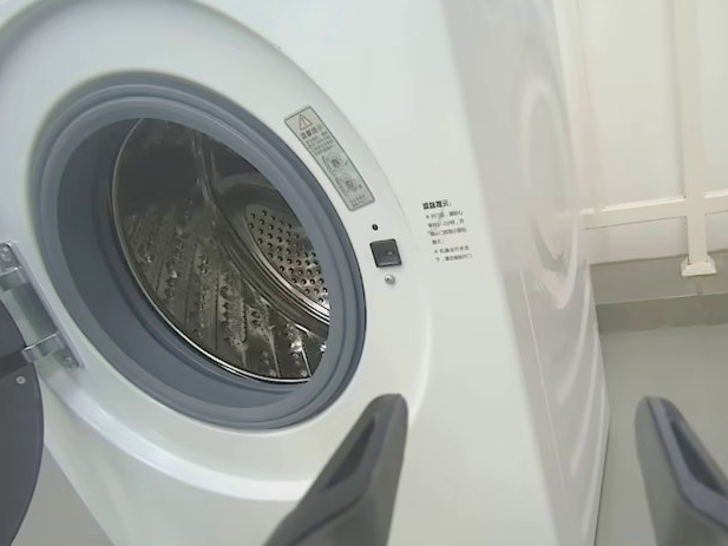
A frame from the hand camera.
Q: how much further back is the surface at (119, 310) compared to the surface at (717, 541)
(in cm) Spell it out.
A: sixty-two centimetres
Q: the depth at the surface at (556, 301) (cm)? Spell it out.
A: fifty-eight centimetres
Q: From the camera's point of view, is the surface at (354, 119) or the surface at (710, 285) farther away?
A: the surface at (710, 285)
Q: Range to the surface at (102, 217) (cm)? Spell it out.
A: sixty-eight centimetres
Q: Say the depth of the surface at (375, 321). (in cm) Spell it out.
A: fifty-one centimetres
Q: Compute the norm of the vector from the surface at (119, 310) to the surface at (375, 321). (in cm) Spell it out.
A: thirty-one centimetres
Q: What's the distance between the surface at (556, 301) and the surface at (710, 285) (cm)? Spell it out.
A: seventy-five centimetres
